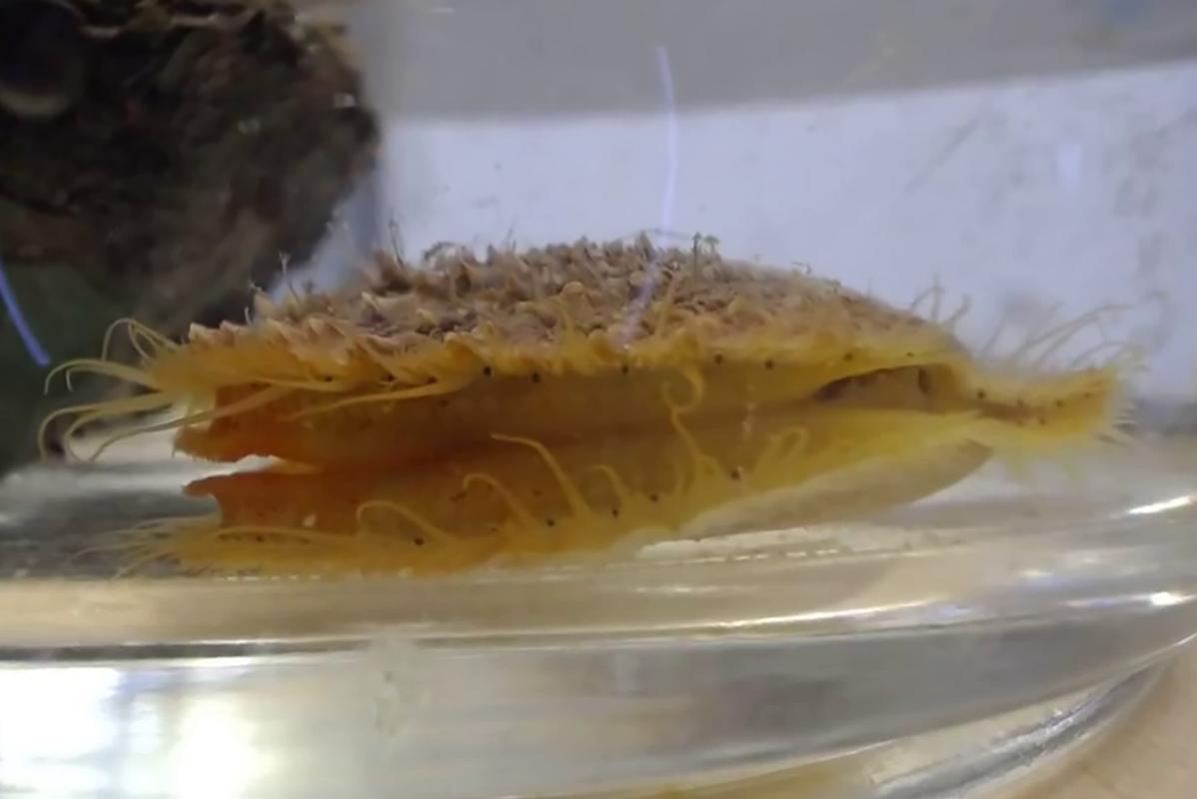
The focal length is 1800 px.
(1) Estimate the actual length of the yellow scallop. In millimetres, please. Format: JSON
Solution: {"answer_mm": 63}
